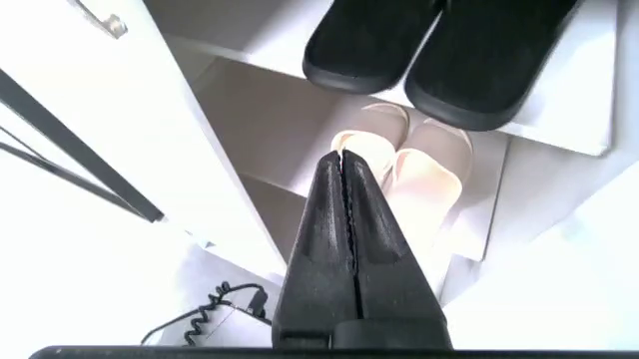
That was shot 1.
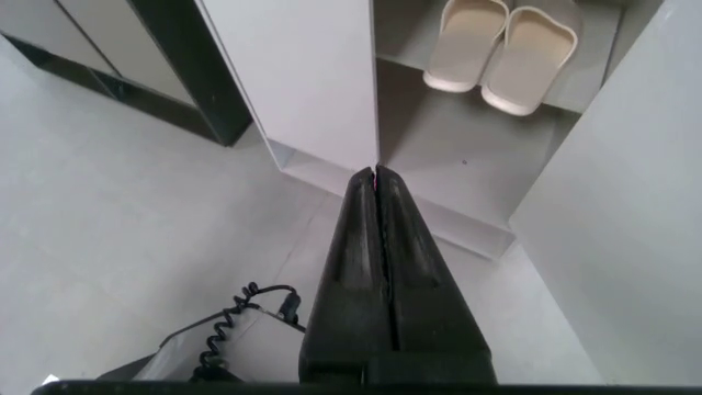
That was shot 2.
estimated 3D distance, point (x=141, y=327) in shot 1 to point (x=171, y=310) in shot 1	78 millimeters
